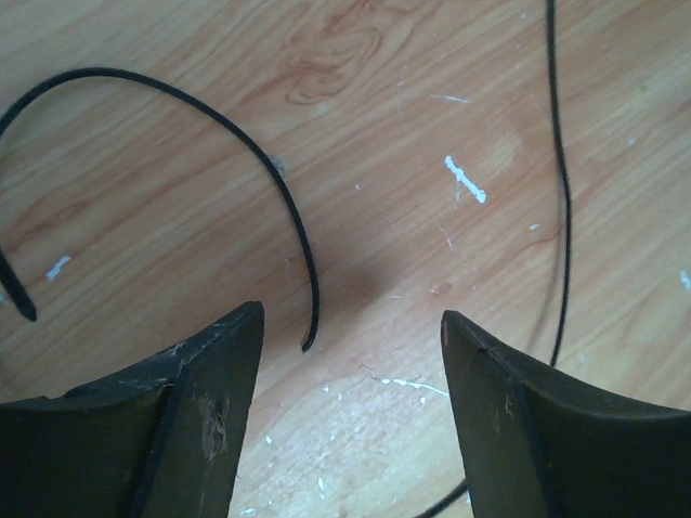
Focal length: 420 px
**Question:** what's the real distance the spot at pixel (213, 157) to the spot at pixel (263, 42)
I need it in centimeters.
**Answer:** 4.6

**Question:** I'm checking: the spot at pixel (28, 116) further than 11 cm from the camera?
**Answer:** yes

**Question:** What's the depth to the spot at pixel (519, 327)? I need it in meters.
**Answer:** 0.193

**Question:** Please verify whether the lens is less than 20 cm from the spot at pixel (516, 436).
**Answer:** yes

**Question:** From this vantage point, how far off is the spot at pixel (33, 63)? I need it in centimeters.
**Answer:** 13.6

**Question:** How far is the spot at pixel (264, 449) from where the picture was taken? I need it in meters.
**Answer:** 0.165

